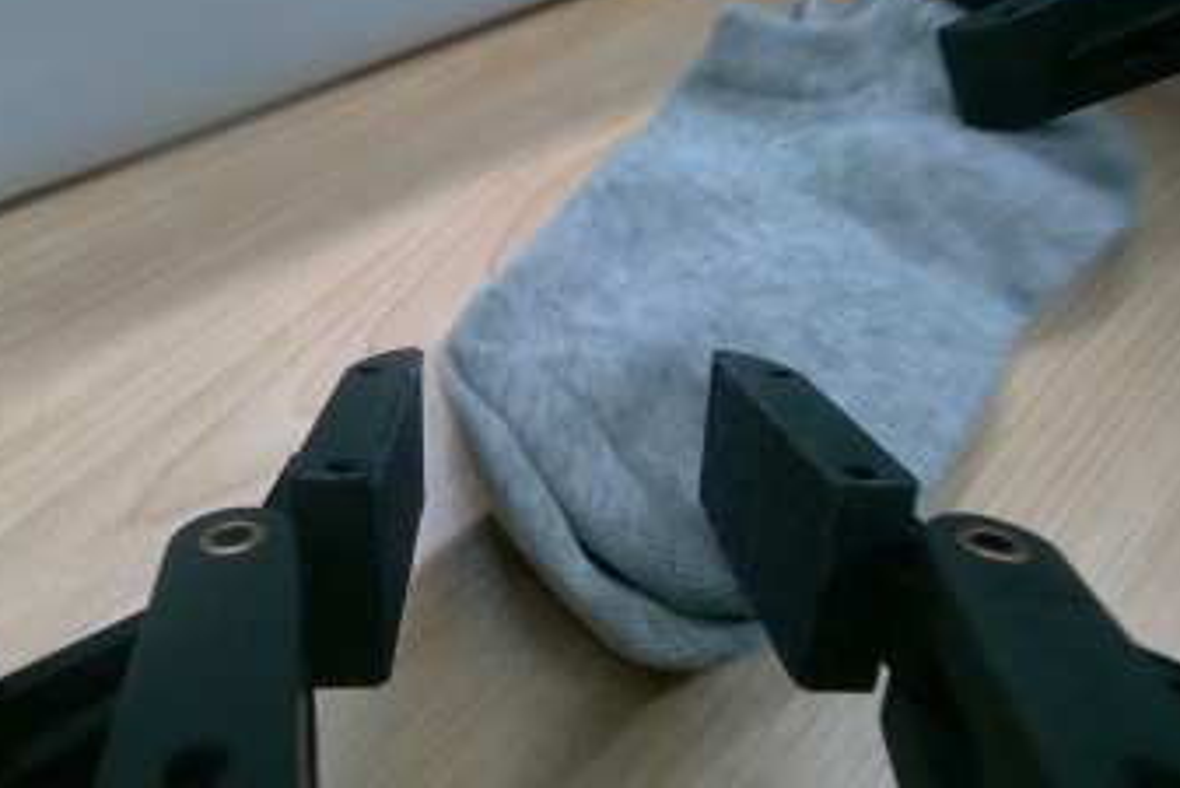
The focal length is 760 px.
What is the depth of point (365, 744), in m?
0.101
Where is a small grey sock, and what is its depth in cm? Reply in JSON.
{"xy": [835, 236], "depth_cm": 13.4}
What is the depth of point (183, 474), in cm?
12.5
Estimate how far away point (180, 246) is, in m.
0.154
